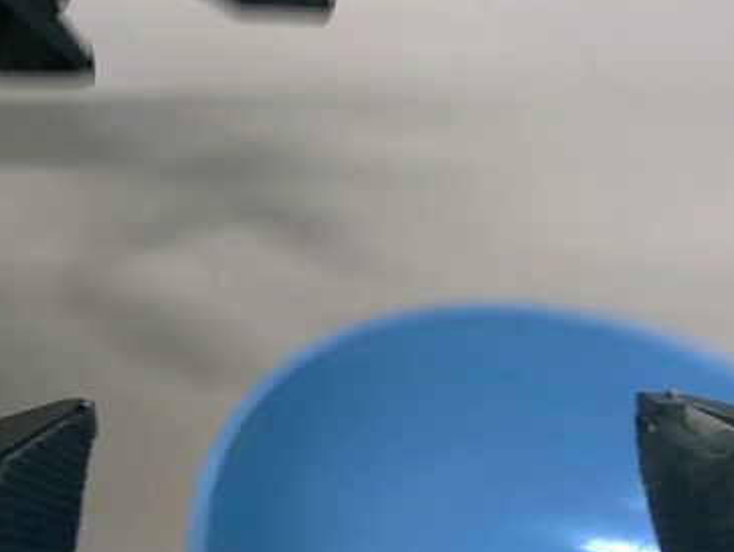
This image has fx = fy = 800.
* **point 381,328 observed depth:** 0.164m.
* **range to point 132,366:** 0.245m.
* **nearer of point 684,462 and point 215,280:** Point 684,462.
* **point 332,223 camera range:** 0.326m.
